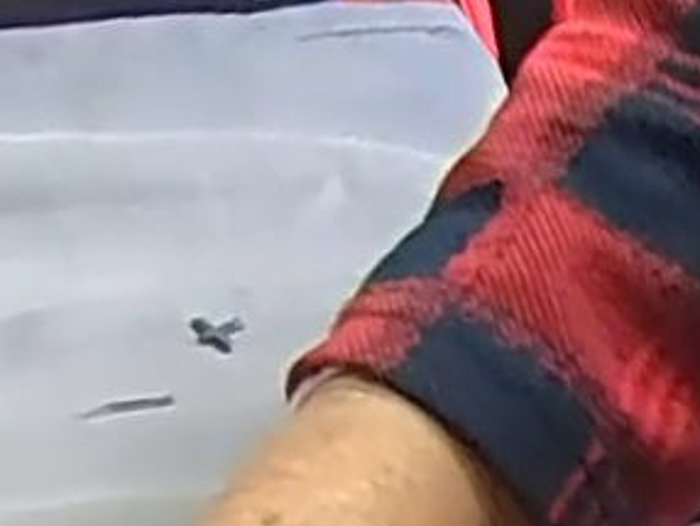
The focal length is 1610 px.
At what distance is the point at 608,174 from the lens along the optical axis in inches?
9.99

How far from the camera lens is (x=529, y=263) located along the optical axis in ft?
0.787

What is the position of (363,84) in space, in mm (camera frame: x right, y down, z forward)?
(5, -63, 579)

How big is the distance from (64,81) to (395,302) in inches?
14.02

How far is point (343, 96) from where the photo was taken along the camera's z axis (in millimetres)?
564

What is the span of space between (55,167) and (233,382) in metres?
0.128

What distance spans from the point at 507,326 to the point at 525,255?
13mm

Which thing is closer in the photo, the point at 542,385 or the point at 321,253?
the point at 542,385

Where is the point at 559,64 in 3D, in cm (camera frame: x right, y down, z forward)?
(3.5, -3.3, 27.2)

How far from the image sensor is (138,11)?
2.122 feet

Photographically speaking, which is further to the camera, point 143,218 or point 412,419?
point 143,218

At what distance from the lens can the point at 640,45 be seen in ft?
0.883

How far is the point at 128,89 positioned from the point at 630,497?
352 millimetres

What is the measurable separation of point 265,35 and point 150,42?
44 millimetres

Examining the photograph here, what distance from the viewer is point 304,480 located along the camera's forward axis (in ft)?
0.726

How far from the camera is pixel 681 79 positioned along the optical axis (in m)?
0.261

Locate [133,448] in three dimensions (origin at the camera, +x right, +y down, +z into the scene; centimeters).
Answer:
(-5.4, 4.6, 40.3)

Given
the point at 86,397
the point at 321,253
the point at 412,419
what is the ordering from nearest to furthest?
the point at 412,419, the point at 86,397, the point at 321,253

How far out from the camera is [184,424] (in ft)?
1.358

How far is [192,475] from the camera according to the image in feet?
1.263

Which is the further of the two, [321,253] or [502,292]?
[321,253]

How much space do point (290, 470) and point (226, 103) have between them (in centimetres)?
33.6

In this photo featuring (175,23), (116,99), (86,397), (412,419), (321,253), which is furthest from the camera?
(175,23)
